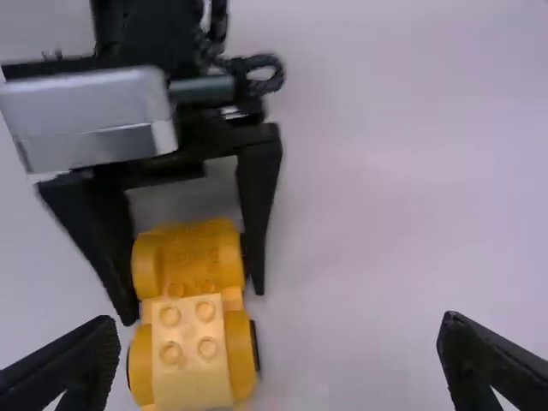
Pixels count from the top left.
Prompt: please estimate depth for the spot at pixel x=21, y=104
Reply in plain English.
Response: The estimated depth of the spot at pixel x=21, y=104 from the camera is 8.6 cm.

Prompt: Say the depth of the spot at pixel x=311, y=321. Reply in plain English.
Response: The spot at pixel x=311, y=321 lies at roughly 18.9 cm from the camera.

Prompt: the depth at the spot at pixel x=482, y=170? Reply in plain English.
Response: The camera is separated from the spot at pixel x=482, y=170 by 24.2 cm.

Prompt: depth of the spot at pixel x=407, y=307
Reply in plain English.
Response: The z-distance from the camera to the spot at pixel x=407, y=307 is 19.5 cm.

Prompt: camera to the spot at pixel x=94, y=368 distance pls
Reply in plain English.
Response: Relative to the camera, the spot at pixel x=94, y=368 sits at a depth of 8.4 cm.

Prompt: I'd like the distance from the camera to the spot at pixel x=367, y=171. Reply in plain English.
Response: From the lens, the spot at pixel x=367, y=171 is about 23.6 cm away.

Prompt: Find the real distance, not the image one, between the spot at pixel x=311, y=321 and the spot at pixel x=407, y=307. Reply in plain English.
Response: Measured point to point, the spot at pixel x=311, y=321 and the spot at pixel x=407, y=307 are 5.7 cm apart.

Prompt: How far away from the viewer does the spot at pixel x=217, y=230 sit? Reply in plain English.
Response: The estimated depth of the spot at pixel x=217, y=230 from the camera is 18.2 cm.

